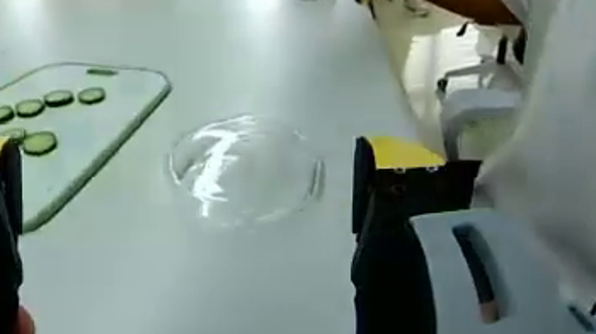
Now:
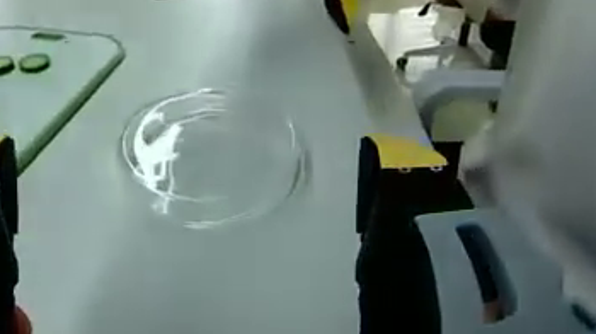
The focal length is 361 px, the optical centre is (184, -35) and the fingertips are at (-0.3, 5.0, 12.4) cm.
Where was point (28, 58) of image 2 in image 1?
[85, 92]
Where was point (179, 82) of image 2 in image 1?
[220, 110]
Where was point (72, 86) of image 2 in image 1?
[125, 115]
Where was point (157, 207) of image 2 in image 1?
[196, 216]
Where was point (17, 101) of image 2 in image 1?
[78, 128]
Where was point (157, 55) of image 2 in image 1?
[202, 86]
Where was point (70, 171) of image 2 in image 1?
[124, 186]
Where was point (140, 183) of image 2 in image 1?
[183, 196]
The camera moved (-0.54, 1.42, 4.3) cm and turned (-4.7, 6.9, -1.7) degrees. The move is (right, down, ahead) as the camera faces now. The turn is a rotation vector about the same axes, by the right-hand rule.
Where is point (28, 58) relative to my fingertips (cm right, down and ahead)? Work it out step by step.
In image 1: (85, 92)
Lens distortion: too large to triangulate
Depth ≈ 31.2 cm
Right of the camera ≈ -14.9 cm
Down from the camera ≈ 8.8 cm
Offset = (right, down, depth) - fingertips = (-14.9, 8.8, 31.2) - (-0.3, 5.0, 12.4) = (-14.6, 3.8, 18.8) cm
If I closed now, would that point be between the fingertips? no
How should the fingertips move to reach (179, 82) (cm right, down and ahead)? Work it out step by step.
In image 1: (220, 110)
Lens distortion: small
Without the rotation = (220, 110) rotated by (4.7, -6.9, 1.7) degrees = (172, 76)
Shift in x = 172 - 179 = -7 px, too small to triangulate
Depth ≈ 28.5 cm
Right of the camera ≈ -0.4 cm
Down from the camera ≈ 9.6 cm
Offset = (right, down, depth) - fingertips = (-0.4, 9.6, 28.5) - (-0.3, 5.0, 12.4) = (-0.1, 4.6, 16.1) cm
If I closed now, would that point be between the fingertips? no
